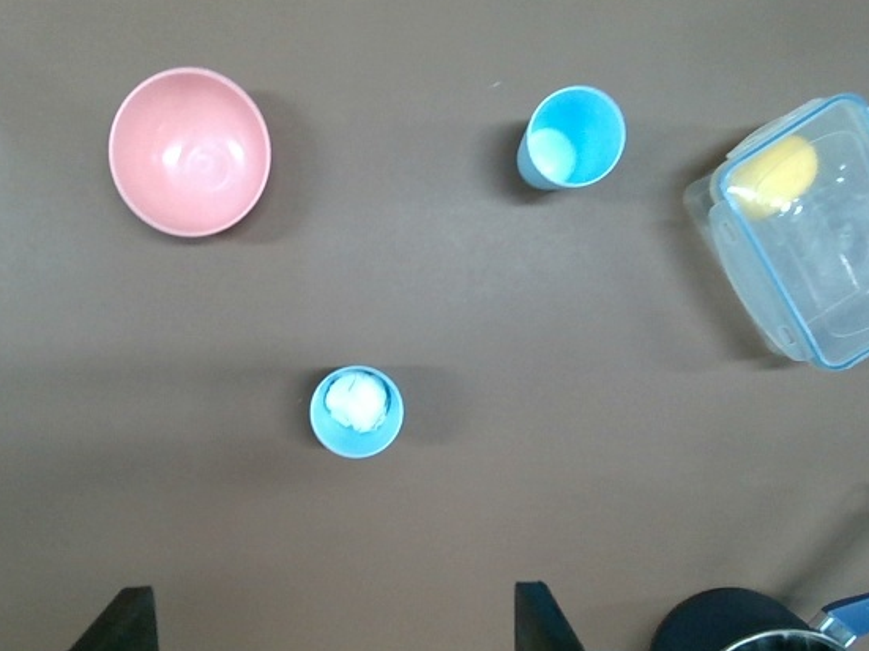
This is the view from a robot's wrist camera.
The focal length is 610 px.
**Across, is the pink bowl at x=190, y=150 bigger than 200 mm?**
no

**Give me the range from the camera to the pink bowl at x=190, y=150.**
About 539 mm.

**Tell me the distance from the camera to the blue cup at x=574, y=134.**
Its depth is about 532 mm.

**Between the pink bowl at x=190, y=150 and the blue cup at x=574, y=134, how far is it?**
About 339 mm, straight-line.

